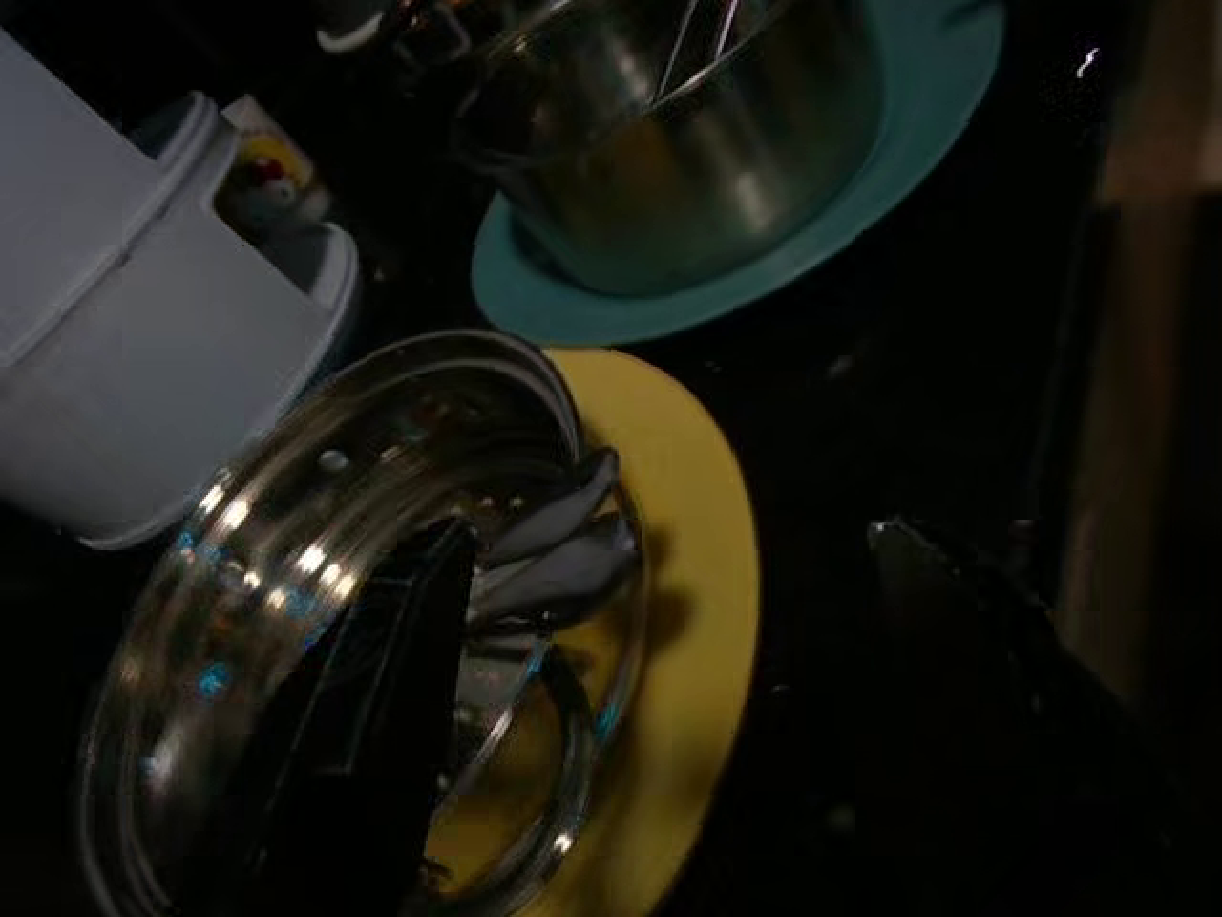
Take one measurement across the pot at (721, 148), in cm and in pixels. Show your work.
Actual size ≈ 15.0 cm
Endpoints: (455, 148), (871, 148)
Size in the image = 871 − 455 = 416 px
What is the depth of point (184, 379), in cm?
36.2
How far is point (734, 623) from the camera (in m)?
0.180
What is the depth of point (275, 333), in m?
0.391
